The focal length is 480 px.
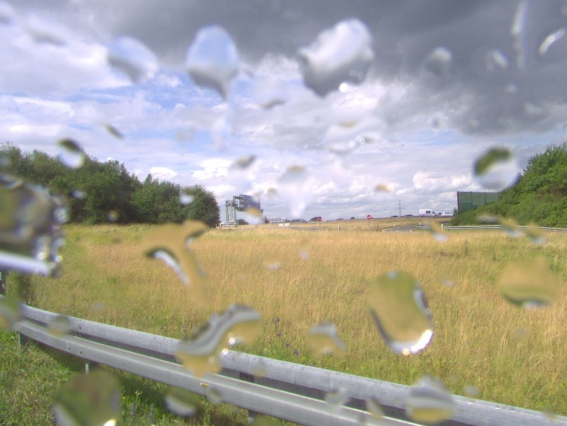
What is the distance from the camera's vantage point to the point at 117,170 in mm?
75641

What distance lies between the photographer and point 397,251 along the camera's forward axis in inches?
948

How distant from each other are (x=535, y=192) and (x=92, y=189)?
6363cm

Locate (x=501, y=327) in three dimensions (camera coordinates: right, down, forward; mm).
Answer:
(3934, 1989, 8458)

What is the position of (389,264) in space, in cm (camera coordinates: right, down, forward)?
(436, 202, 1943)

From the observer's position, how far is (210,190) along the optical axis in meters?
80.3

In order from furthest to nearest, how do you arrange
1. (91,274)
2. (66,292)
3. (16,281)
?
(91,274), (16,281), (66,292)

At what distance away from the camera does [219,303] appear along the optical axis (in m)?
9.32

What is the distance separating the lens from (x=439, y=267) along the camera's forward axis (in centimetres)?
1880

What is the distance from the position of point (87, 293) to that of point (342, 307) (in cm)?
600

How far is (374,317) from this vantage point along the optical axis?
30.1ft

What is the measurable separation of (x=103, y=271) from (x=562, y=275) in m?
16.6

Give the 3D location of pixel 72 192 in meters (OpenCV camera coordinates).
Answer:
(-32.14, -2.94, 74.83)

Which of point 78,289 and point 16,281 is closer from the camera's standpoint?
point 78,289

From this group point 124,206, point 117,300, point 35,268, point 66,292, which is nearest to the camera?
point 117,300

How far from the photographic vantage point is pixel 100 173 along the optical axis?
69.7m

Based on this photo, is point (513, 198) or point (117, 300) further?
point (513, 198)

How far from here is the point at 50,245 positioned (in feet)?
94.7

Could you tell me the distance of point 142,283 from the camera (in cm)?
1219

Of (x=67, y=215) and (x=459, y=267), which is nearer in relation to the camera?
(x=459, y=267)

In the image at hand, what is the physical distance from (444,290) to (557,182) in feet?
181

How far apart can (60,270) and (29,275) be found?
4.73ft

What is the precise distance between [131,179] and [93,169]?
18.6 feet
